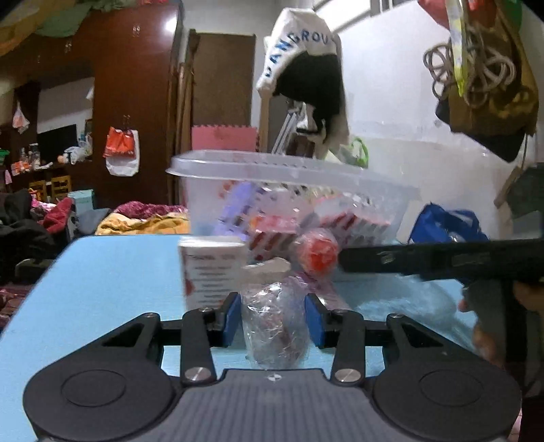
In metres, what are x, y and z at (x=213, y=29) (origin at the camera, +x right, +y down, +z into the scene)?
(-0.668, -2.409, 2.053)

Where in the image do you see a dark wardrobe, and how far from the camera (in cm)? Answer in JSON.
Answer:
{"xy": [133, 102], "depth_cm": 177.5}

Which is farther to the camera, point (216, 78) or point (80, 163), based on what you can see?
point (216, 78)

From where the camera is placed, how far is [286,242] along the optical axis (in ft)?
0.827

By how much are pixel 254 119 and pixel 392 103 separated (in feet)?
6.845

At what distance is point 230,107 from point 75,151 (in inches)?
68.06

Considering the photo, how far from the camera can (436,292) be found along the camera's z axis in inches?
11.18

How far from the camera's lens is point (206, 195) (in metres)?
0.222

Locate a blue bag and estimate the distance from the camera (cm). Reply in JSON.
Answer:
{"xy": [445, 221], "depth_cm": 66.8}

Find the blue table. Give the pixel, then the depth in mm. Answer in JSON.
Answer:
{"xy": [102, 272], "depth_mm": 247}

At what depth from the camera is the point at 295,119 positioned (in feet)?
5.484

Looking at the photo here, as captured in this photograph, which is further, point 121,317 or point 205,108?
point 205,108

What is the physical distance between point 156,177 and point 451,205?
7.369 ft

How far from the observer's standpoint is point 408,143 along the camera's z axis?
82.1cm

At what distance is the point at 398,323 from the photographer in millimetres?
88

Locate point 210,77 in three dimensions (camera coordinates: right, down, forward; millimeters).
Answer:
(-683, -1806, 2286)

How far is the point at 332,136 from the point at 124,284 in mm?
1403

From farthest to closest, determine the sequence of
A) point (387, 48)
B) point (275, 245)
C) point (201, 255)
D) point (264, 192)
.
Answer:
point (387, 48), point (275, 245), point (264, 192), point (201, 255)

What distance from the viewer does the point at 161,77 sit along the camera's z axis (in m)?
1.759

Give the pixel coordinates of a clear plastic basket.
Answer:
[289, 170]

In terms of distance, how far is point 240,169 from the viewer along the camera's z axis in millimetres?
207
